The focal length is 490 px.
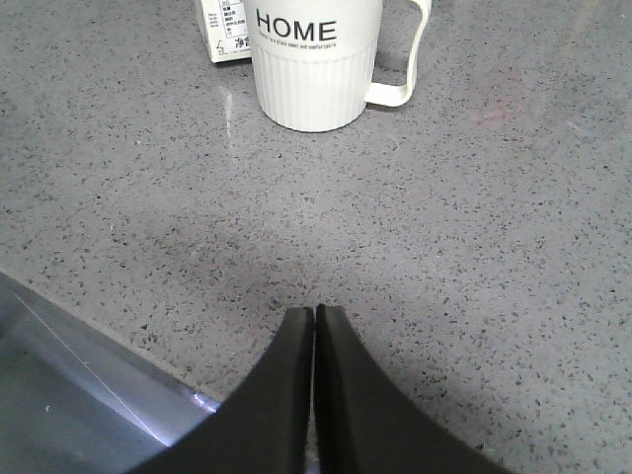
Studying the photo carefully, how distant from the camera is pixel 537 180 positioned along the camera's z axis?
0.291 m

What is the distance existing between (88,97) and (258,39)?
13.9 centimetres

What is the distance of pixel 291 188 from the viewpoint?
0.288 m

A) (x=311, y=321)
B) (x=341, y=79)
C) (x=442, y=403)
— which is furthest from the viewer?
(x=341, y=79)

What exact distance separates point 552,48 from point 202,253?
0.305 meters

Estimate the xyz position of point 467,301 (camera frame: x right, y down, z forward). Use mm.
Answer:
(76, 38, 241)

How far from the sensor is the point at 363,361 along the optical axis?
0.087 metres

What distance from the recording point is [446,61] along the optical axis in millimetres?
364

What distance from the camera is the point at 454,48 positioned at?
373mm

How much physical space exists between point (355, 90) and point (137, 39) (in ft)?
0.621

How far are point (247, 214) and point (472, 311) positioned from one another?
13.0cm

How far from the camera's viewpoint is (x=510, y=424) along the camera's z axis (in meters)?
0.207

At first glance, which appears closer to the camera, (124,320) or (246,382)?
(246,382)

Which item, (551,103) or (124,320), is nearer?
(124,320)

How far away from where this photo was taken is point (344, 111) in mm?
308

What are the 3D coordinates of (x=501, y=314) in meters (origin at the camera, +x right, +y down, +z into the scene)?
(0.091, 0.043, 0.237)

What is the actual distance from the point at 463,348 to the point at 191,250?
14.6 centimetres

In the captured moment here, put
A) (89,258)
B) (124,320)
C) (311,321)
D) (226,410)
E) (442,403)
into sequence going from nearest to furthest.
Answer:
(226,410)
(311,321)
(442,403)
(124,320)
(89,258)

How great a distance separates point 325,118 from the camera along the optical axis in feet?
1.004

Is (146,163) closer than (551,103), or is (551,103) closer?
(146,163)

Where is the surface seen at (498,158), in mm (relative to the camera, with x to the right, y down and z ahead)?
(115, -42, 303)

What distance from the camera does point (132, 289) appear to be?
24.7 centimetres

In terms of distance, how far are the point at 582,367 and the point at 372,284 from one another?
0.101 meters
